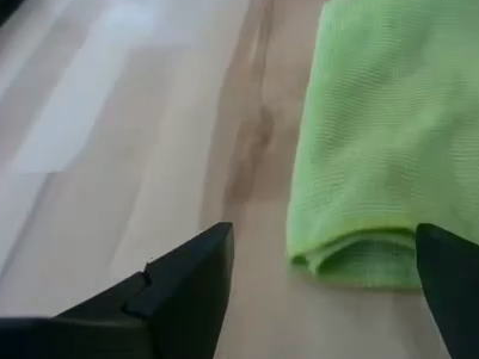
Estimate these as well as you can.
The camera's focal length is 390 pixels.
Find a lime green towel. Give the pixel, then the depth in m. (478,132), 0.139 m
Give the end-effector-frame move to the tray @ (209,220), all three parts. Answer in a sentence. I don't see any tray in this image.
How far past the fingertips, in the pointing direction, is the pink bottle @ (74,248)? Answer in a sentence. There isn't a pink bottle in this view.
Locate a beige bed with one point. I can't find the beige bed in this picture.
